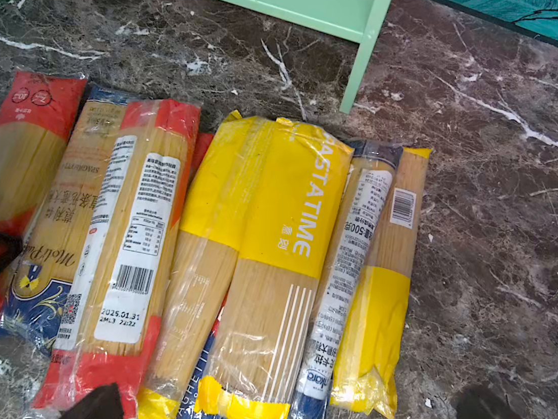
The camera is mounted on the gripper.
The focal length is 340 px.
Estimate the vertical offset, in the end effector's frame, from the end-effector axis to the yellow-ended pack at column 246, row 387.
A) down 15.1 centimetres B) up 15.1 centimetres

A) down 15.1 centimetres

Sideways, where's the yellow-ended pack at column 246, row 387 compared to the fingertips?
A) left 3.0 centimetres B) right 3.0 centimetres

A) left 3.0 centimetres

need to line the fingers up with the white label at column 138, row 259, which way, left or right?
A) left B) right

A) left

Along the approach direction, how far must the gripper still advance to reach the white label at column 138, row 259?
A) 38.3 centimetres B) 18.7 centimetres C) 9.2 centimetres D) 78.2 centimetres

B) 18.7 centimetres

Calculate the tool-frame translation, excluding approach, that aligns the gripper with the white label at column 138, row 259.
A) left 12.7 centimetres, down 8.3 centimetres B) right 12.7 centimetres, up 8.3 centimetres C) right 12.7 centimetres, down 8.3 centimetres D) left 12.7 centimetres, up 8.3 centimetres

A) left 12.7 centimetres, down 8.3 centimetres

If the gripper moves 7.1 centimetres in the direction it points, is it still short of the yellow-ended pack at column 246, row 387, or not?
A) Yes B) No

A) Yes

